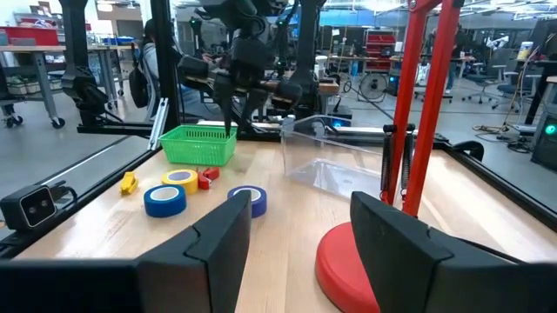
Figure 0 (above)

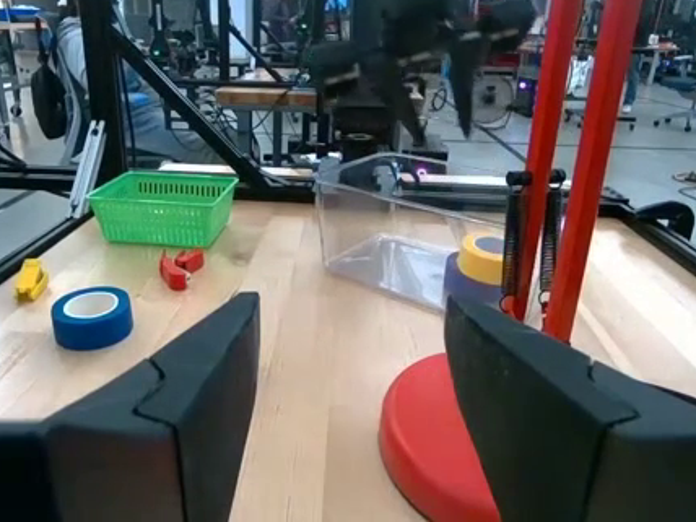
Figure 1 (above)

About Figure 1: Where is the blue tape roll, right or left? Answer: left
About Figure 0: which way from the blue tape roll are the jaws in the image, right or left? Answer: right
